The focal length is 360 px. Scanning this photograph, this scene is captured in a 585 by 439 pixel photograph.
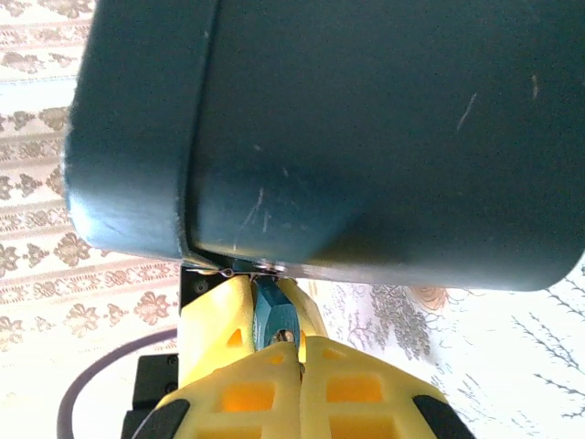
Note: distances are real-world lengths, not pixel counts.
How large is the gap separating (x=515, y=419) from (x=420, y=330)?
6.6 centimetres

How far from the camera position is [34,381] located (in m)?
0.677

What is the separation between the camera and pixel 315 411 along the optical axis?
59 mm

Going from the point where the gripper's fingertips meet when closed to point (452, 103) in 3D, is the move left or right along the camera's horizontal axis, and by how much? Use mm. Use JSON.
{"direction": "right", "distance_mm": 22}

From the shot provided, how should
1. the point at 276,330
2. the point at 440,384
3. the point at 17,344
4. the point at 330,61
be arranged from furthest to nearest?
1. the point at 17,344
2. the point at 440,384
3. the point at 276,330
4. the point at 330,61

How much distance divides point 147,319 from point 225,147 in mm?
755

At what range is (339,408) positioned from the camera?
2.37 inches

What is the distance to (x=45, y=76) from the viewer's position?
0.693 m

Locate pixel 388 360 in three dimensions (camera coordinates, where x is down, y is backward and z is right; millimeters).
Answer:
(99, -248, 65)

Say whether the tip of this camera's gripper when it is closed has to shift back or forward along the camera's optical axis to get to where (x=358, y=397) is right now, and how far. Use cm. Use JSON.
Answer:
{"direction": "back", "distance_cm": 2.2}

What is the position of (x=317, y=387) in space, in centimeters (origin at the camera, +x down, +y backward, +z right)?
(3.2, -6.7, 0.4)

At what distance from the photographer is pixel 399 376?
7.0 centimetres

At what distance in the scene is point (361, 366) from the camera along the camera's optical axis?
74 millimetres

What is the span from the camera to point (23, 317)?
0.686 m

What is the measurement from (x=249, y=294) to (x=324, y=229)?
70 millimetres

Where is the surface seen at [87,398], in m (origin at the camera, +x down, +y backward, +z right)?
(0.338, -0.667, -0.393)

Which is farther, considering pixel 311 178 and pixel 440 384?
pixel 440 384

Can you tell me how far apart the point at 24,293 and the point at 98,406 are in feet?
0.865

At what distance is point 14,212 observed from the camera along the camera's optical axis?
27.75 inches

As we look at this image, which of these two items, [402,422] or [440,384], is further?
[440,384]

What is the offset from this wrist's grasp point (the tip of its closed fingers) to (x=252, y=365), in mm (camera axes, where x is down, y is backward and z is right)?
(-4, 17, -10)

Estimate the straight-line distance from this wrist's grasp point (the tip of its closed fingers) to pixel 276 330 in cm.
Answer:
1.3

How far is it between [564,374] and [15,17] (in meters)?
0.755

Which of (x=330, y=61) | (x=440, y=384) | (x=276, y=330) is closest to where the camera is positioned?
(x=330, y=61)

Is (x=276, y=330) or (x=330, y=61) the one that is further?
(x=276, y=330)

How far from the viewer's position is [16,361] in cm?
67.6

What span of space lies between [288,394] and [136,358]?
75.4cm
